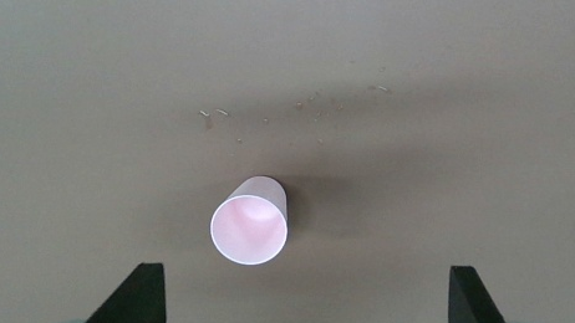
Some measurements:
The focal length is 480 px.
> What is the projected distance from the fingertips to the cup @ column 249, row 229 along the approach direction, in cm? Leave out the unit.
35.8
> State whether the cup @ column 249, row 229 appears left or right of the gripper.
left
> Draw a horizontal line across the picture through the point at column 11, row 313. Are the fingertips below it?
no
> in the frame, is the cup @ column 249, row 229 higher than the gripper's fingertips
yes
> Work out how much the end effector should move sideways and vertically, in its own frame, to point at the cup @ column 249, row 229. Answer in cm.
9.0 left and 11.8 down
